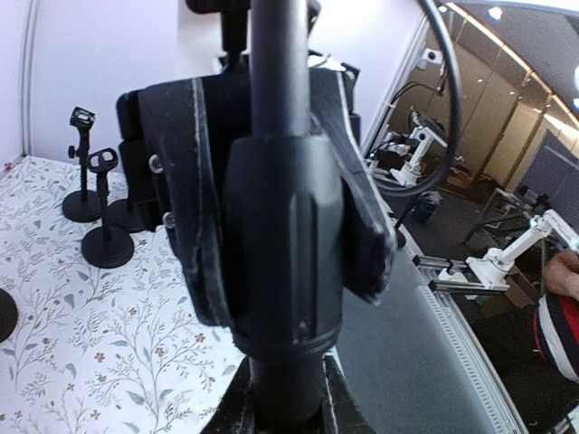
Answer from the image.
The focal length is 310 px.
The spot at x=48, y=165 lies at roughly 0.678 metres from the camera.
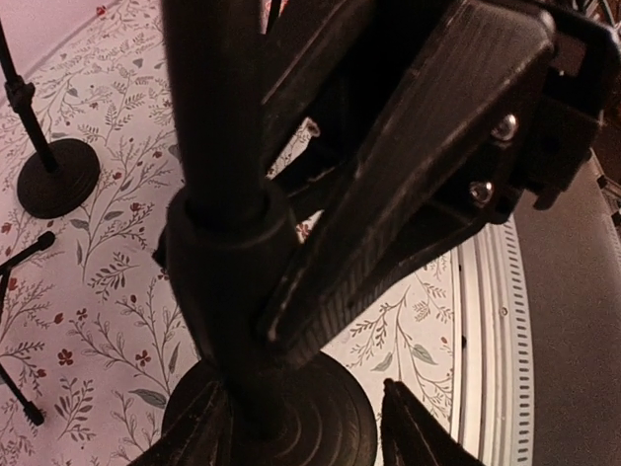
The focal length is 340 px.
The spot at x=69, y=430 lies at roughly 0.208 metres from the camera.
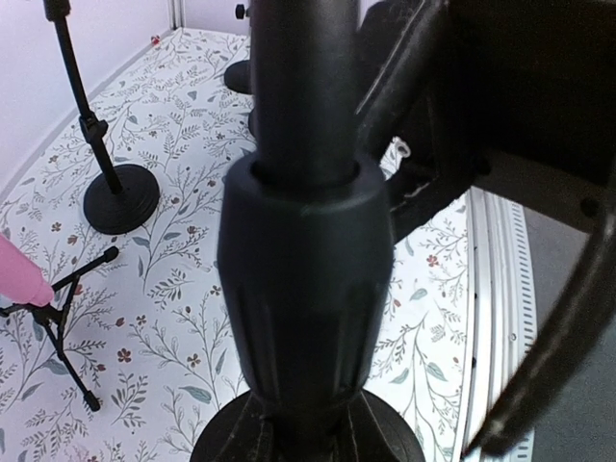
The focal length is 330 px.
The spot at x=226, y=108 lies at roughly 0.530 metres from the camera.
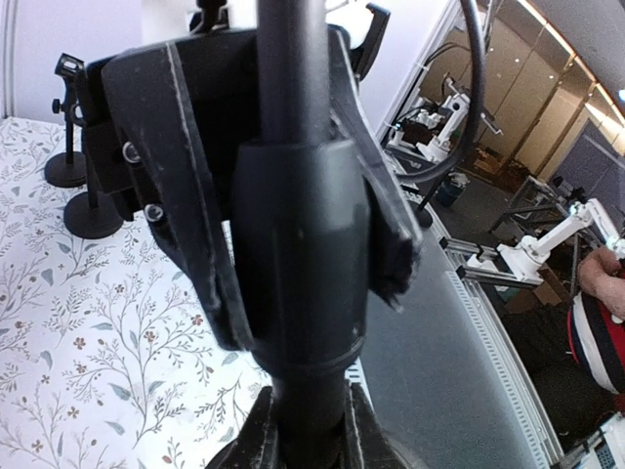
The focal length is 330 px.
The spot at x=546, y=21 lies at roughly 2.922 metres from the camera.
